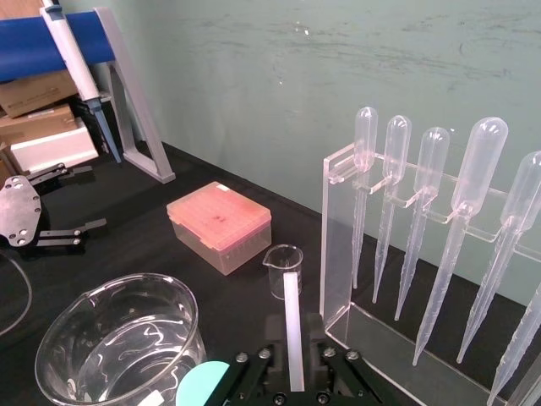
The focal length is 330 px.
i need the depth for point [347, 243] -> Roughly 27.3 centimetres.
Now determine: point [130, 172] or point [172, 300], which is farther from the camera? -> Farther: point [130, 172]
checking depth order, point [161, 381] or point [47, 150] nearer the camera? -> Point [161, 381] is nearer the lens.
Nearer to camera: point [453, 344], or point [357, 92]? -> Point [453, 344] is nearer.
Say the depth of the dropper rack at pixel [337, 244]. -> It's about 26.7 centimetres away.
